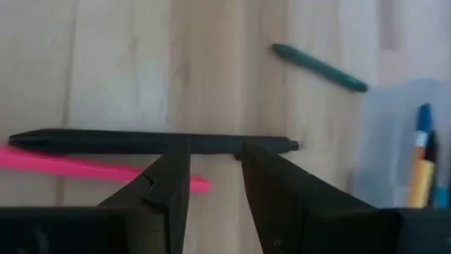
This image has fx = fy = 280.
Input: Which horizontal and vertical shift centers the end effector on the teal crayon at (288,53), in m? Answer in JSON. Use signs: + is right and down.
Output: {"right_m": 0.049, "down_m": -0.025}
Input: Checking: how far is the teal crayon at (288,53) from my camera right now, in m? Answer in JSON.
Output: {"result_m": 0.166}
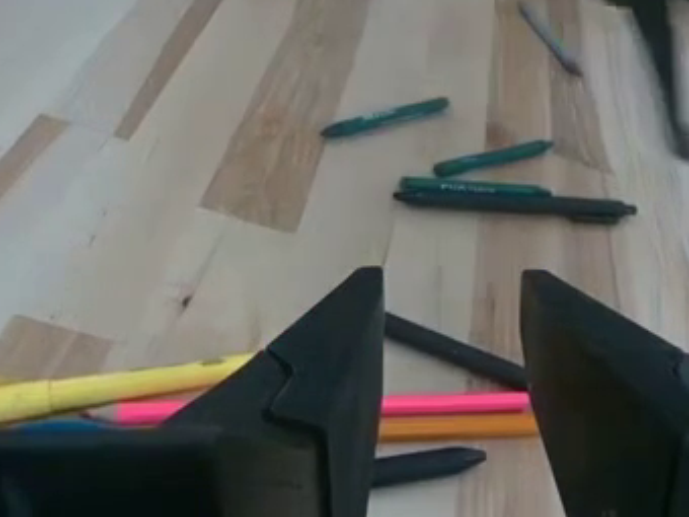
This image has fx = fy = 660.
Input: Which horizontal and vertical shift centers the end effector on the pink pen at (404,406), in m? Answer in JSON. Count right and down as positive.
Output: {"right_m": -0.005, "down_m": 0.116}
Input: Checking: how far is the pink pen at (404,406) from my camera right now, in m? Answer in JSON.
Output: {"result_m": 0.255}
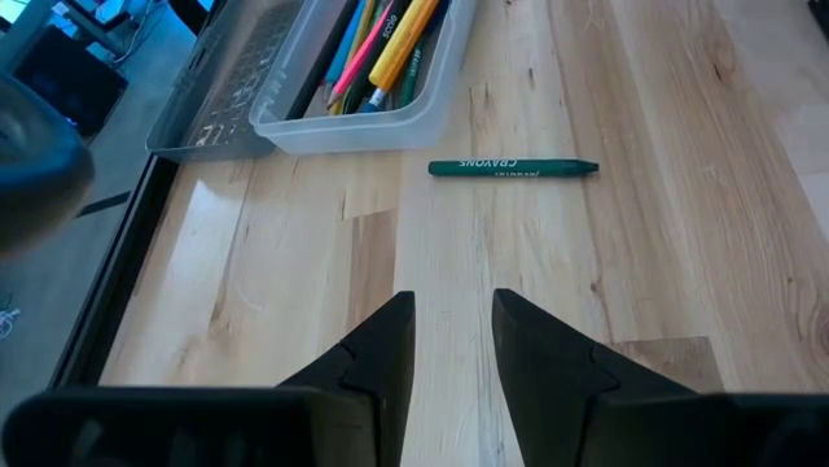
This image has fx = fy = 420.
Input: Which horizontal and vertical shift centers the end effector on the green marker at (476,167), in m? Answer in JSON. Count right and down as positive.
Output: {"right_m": 0.020, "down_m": -0.014}
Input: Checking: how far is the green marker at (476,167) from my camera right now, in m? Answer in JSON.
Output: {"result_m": 0.224}
